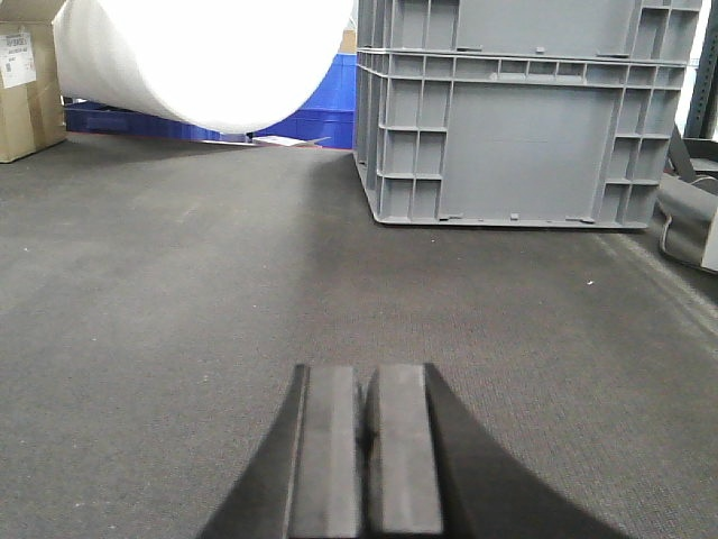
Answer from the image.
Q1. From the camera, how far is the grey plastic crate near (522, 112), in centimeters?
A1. The camera is 74.2 centimeters from the grey plastic crate near (522, 112).

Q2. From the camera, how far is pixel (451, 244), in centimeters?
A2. The camera is 73.5 centimeters from pixel (451, 244).

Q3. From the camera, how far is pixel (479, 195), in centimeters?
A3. The camera is 77.6 centimeters from pixel (479, 195).

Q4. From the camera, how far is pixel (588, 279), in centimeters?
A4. The camera is 64.6 centimeters from pixel (588, 279).

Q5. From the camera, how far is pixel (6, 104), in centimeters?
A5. The camera is 102.3 centimeters from pixel (6, 104).

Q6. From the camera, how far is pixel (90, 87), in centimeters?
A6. The camera is 122.7 centimeters from pixel (90, 87).

